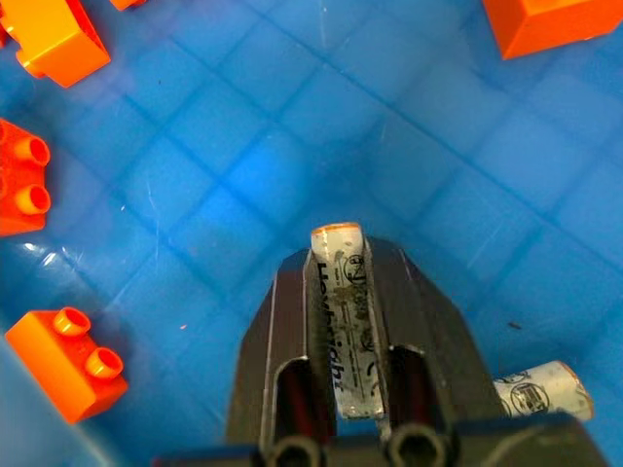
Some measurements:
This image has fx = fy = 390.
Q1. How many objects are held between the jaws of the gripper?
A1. The jaws of the gripper are holding one object.

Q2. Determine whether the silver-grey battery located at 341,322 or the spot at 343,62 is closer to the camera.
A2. Of the silver-grey battery located at 341,322 and the spot at 343,62, the one in front from the camera's view is the silver-grey battery located at 341,322.

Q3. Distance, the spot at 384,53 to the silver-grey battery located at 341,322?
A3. Straight-line distance, the spot at 384,53 to the silver-grey battery located at 341,322: 8.8 centimeters.

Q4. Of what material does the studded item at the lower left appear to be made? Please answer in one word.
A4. Plastic

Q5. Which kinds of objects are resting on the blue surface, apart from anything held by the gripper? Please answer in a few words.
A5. Orange toy blocks and a white printed cylinder

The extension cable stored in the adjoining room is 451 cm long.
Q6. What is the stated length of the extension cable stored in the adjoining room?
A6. The extension cable is stated to be 451 cm long.

